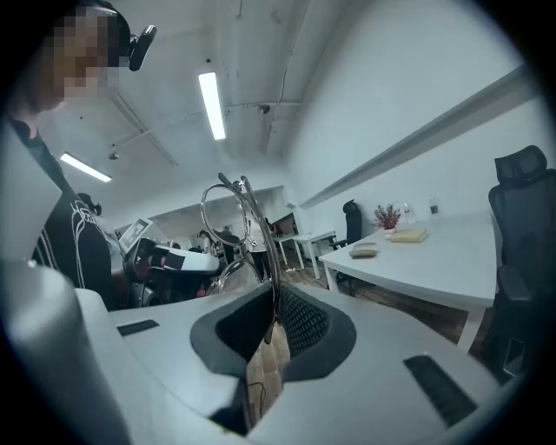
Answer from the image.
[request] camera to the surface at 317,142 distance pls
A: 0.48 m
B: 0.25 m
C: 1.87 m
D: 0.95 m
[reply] C
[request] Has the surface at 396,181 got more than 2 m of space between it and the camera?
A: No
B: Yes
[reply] A
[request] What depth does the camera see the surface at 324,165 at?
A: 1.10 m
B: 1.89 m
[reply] B
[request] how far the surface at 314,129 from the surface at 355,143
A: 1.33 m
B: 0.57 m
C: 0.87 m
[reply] C
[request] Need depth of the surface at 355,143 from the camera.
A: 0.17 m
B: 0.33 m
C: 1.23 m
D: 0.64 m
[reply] C
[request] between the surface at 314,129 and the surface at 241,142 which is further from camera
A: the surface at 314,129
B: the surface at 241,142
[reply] B
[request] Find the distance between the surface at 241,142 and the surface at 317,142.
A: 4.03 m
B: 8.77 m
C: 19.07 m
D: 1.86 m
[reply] D
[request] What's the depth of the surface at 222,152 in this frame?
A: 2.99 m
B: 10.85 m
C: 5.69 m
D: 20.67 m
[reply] A
